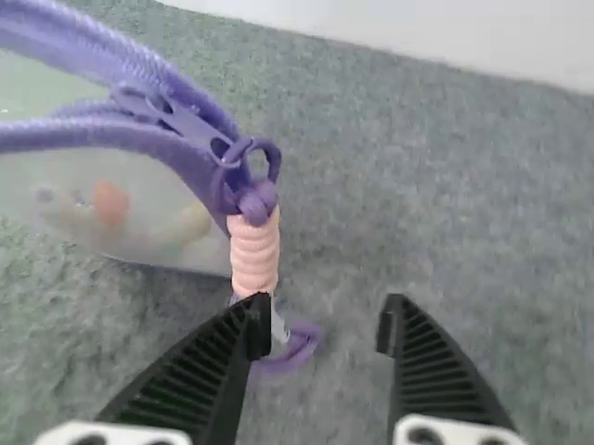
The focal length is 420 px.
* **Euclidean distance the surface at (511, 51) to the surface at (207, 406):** 43 centimetres.
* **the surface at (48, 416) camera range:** 23 centimetres.
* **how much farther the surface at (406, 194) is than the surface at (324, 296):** 5 centimetres.
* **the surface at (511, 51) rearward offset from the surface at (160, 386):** 31 centimetres.
